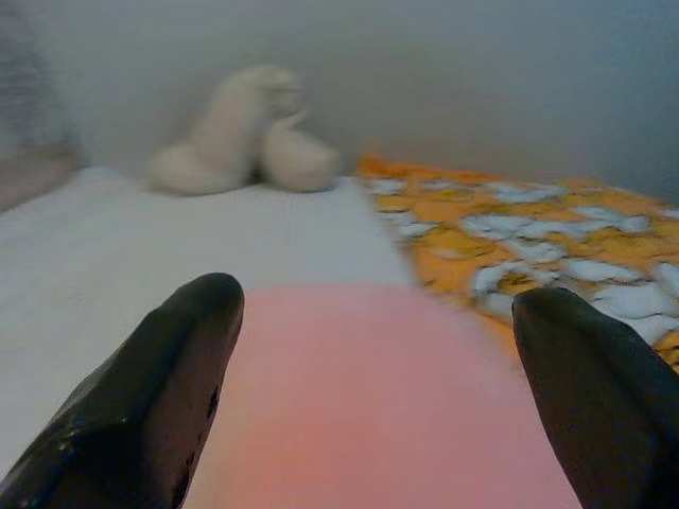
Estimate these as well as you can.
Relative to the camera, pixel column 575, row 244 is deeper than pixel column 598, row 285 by 15.6 centimetres.
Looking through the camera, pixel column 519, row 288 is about 61.2 centimetres away.
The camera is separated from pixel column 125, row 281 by 61.8 centimetres.
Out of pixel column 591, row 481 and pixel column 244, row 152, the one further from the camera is pixel column 244, row 152.
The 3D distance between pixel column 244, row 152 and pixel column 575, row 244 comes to 73.3 centimetres.
